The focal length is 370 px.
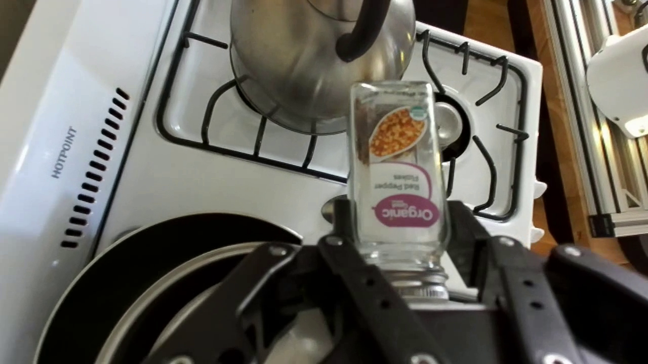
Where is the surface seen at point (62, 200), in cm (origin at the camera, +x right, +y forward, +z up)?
(-22.7, 32.0, -1.5)

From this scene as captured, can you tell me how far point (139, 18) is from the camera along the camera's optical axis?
1.234 feet

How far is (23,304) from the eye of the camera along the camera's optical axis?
0.989 ft

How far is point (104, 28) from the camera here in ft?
1.096

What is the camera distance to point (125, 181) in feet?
1.256

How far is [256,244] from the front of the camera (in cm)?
26.3

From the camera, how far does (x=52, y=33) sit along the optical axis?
299 mm

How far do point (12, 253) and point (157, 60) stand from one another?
23.6 cm

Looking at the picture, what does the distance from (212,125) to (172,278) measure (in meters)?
0.211

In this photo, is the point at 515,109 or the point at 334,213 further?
the point at 515,109

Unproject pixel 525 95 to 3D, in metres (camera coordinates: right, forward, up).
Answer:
(0.271, 0.506, 0.120)

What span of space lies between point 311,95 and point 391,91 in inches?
7.51

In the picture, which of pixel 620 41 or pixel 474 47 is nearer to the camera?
pixel 474 47

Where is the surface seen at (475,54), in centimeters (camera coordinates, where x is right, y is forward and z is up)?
(20.2, 50.3, 17.5)

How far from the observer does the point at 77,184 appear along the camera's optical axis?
1.083 feet

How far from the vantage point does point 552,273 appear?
4.57 inches

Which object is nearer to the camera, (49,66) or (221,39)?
(49,66)

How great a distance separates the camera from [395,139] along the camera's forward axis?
0.158 m

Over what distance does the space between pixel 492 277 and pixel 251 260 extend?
71mm

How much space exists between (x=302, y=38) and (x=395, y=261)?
23.3 centimetres

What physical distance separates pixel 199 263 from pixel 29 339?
188 mm

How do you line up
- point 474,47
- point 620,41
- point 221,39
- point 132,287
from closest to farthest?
1. point 132,287
2. point 221,39
3. point 474,47
4. point 620,41

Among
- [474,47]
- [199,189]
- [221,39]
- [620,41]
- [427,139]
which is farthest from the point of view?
[620,41]
